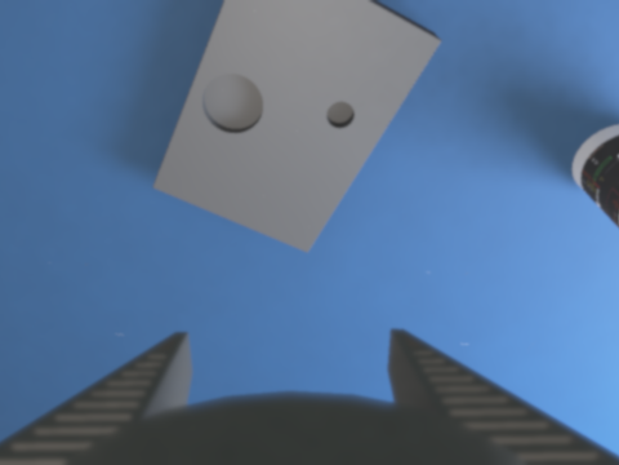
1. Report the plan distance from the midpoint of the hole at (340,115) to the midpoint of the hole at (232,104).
8 cm.
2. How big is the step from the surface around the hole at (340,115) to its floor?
1 cm.
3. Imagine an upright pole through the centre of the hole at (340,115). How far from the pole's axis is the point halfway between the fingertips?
5 cm.
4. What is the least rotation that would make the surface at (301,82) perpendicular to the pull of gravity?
0 deg.
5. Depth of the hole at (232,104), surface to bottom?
1 cm.
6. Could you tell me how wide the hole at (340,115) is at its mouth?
2 cm.
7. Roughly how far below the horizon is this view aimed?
57 deg.
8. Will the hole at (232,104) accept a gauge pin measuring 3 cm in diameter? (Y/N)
Y.
